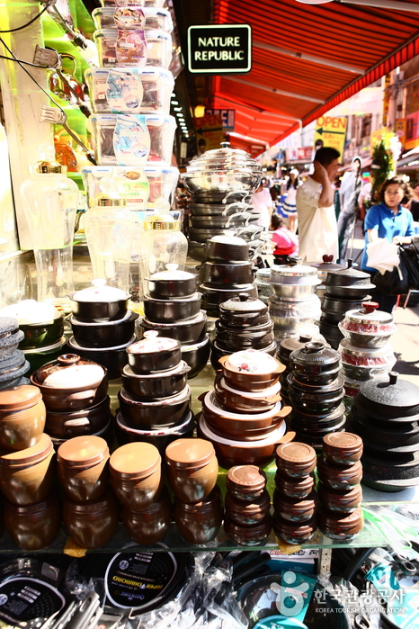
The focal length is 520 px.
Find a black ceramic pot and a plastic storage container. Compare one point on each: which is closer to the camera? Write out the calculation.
Black ceramic pot: pixel (104, 331), depth ≈ 139.3 cm
Plastic storage container: pixel (129, 90), depth ≈ 185.4 cm
Comparison: 139.3 < 185.4
Closer to the camera: black ceramic pot
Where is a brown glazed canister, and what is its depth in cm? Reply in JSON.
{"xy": [136, 475], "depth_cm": 107.2}
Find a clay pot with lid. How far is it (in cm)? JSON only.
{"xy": [71, 382], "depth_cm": 118.8}
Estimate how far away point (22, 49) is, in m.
1.784
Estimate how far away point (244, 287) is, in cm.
167.5
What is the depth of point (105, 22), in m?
1.893
